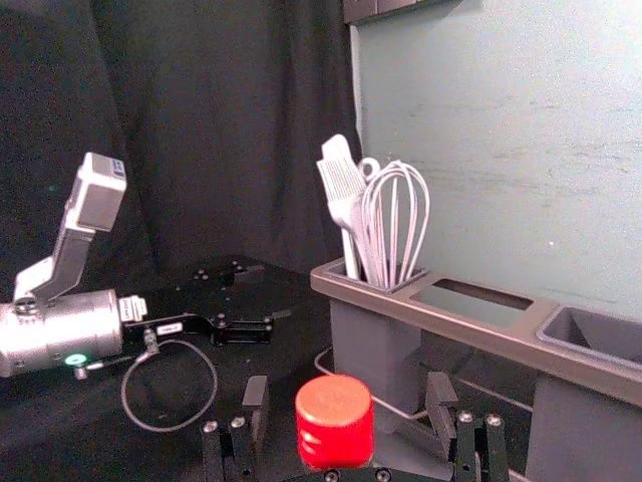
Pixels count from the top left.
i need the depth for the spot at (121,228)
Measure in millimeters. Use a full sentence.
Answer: The spot at (121,228) lies at roughly 738 mm from the camera.
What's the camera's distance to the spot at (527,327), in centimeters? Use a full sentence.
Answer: Relative to the camera, the spot at (527,327) sits at a depth of 20.9 cm.
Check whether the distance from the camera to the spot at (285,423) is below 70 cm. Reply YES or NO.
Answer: YES
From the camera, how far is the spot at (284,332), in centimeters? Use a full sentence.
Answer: The distance between the lens and the spot at (284,332) is 53.1 cm.
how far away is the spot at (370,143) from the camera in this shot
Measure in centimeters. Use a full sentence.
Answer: The depth of the spot at (370,143) is 92.7 cm.
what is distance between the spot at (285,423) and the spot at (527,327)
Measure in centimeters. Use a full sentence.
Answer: The distance separating the spot at (285,423) and the spot at (527,327) is roughly 25.4 cm.
